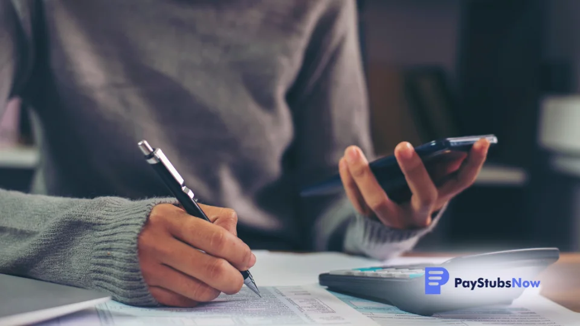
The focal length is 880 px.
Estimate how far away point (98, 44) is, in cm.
92.1
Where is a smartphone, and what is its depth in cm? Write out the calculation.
Pixel: (394, 172)
Edge pixels: (300, 194), (496, 138)
Size in the image = √((496 - 300)² + (194 - 138)²) = 204 px
True size ≈ 15.6 cm
Depth = focal length × true size / size in the image = 880 × 15.6 / 204 = 67.3 cm
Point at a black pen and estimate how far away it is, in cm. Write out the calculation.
Pixel: (182, 192)
Edge pixels: (142, 140), (260, 296)
Size in the image = √((260 - 142)² + (296 - 140)²) = 196 px
True size ≈ 12.6 cm
Depth = focal length × true size / size in the image = 880 × 12.6 / 196 = 56.6 cm
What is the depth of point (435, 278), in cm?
58.2
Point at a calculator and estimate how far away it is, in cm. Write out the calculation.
Pixel: (447, 281)
Edge pixels: (320, 284), (557, 259)
Size in the image = √((557 - 320)² + (284 - 259)²) = 238 px
True size ≈ 16.2 cm
Depth = focal length × true size / size in the image = 880 × 16.2 / 238 = 59.9 cm
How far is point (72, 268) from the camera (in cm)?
58.8
